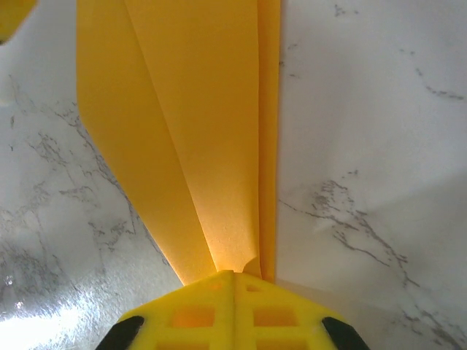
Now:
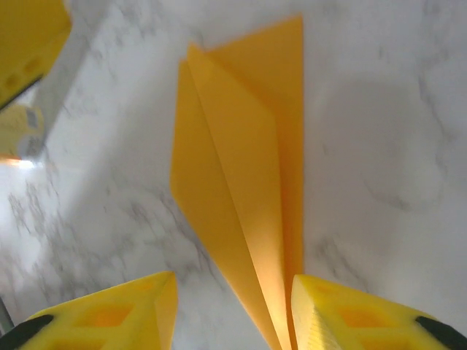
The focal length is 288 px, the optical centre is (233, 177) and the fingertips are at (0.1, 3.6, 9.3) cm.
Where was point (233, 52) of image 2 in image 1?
out of view
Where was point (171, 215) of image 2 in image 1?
[90, 149]
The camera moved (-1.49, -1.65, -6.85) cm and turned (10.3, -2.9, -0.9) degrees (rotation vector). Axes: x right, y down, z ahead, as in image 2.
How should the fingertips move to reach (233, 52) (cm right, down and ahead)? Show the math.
Match in image 1: out of view, so can't triangulate
Estimated depth ≈ 18.4 cm
Right of the camera = (x - centre x) · depth / focal length = (233 - 233) · 18.4 / 288 = 0.0 cm
Down from the camera = (y - centre y) · depth / focal length = (52 - 177) · 18.4 / 288 = -8.0 cm
Offset = (right, down, depth) - fingertips = (0.0, -8.0, 18.4) - (0.1, 3.6, 9.3) = (-0.1, -11.6, 9.1) cm
Between the fingers? no
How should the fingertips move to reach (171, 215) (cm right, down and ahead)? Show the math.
Match in image 1: (90, 149)
Lens distortion: small
Without the rotation = (90, 149) rotated by (-10.3, 2.9, 0.9) degrees = (108, 199)
Disparity in x = 108 - 171 = -63 px
Pixels from centre = 108 - 233 = -125 px
Depth = (focal length · move right - pixels from centre · move ahead) / disparity = (288 · (-1.49) - (-125) · (-6.85)) / (-63) = (-429.12 - 856.25) / (-63) = -1285.37 / (-63) = 20.4 cm
Right of the camera = (x - centre x) · depth / focal length = (171 - 233) · 20.4 / 288 = -4.4 cm
Down from the camera = (y - centre y) · depth / focal length = (215 - 177) · 20.4 / 288 = 2.7 cm
Offset = (right, down, depth) - fingertips = (-4.4, 2.7, 20.4) - (0.1, 3.6, 9.3) = (-4.5, -0.9, 11.1) cm
Between the fingers? no
